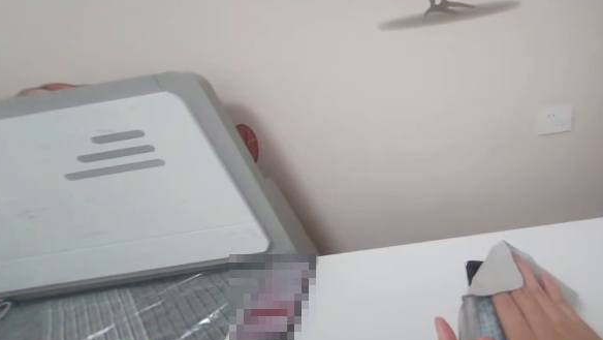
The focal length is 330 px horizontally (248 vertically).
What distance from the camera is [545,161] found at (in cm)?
73.8

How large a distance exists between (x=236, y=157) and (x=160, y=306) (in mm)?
468

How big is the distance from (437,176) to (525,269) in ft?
1.992

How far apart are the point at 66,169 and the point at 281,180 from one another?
16.31 inches

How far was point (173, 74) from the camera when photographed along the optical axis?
2.346 feet

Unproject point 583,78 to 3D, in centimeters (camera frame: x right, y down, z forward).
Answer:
(64.7, -28.7, 59.4)

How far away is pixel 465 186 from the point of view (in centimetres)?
83.4

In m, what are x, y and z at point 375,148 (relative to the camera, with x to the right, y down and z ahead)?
(0.188, -0.071, 0.839)

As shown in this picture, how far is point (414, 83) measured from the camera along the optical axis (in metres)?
0.721

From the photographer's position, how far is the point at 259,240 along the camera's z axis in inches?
33.51

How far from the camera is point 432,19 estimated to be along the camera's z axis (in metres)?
0.617

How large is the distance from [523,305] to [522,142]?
2.162 feet

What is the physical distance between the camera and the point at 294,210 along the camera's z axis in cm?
99.6

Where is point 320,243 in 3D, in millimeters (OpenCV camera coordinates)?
(63, 289, 1038)

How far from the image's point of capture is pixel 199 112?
73.5cm

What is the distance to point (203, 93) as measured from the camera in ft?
2.354
